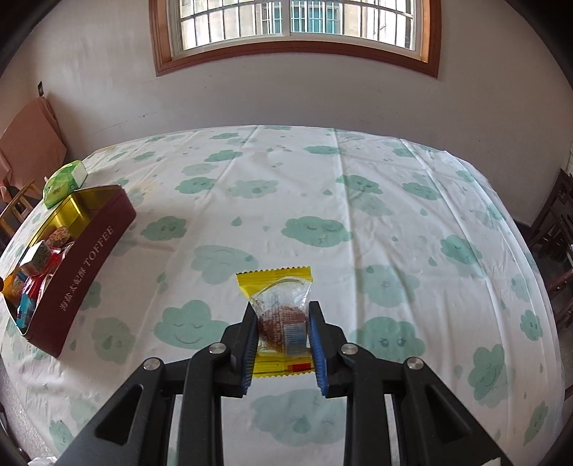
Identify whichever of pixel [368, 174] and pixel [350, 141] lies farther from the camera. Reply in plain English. Between pixel [350, 141] and pixel [368, 174], the one that lies farther from the camera is pixel [350, 141].
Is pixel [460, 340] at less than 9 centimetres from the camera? nope
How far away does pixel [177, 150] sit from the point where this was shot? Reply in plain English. Along the camera's viewing axis, pixel [177, 150] is 41 centimetres out.
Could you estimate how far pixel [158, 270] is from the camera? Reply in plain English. Pixel [158, 270] has a depth from the camera of 20 centimetres.
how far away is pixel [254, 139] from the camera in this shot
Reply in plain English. The distance from the camera to pixel [254, 139] is 40 centimetres.
